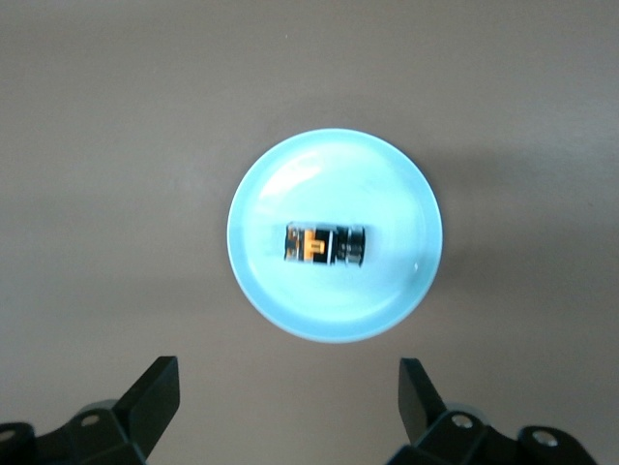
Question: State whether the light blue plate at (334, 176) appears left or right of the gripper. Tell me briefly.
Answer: Hmm, right.

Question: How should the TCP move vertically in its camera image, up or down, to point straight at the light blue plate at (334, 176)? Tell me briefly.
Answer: Up from the camera's view.

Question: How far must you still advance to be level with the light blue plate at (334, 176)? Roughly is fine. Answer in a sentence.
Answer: It's 169 millimeters.

